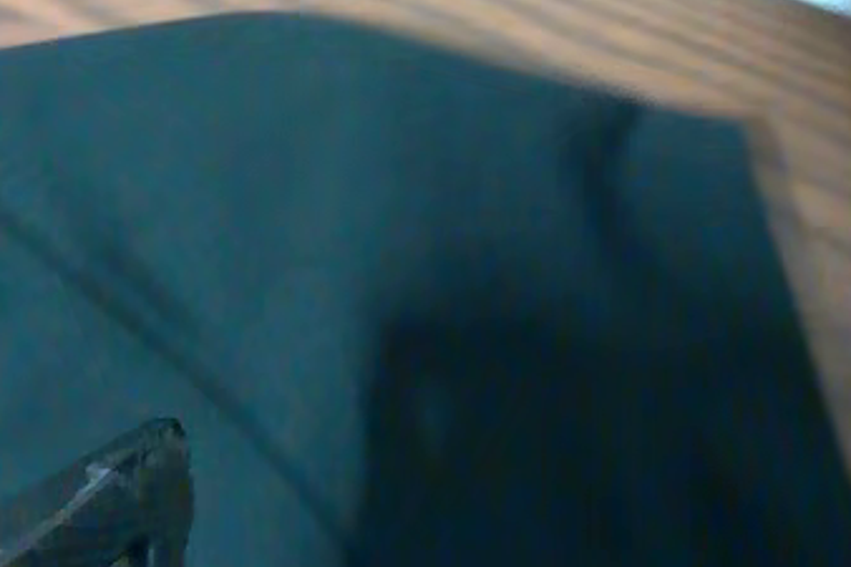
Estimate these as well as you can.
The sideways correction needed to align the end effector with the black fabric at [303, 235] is 4 cm to the left.
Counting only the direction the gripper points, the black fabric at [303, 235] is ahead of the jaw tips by 6 cm.
